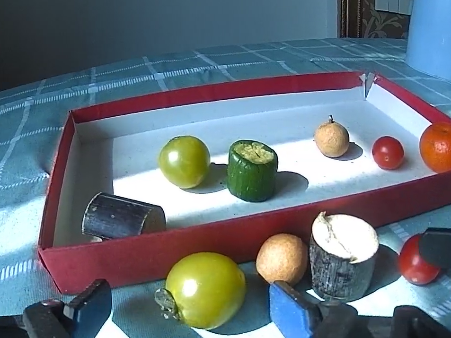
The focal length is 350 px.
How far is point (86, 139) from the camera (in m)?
0.31
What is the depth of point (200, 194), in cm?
23.4
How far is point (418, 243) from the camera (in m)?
0.14
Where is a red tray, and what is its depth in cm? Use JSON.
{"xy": [152, 253], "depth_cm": 16.0}
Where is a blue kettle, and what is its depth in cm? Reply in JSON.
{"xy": [446, 14], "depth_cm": 39.4}
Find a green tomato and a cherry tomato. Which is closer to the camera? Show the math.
Green tomato: pixel (184, 160), depth ≈ 22.4 cm
Cherry tomato: pixel (418, 262), depth ≈ 14.9 cm
Compare the depths: 14.9 < 22.4
Answer: cherry tomato
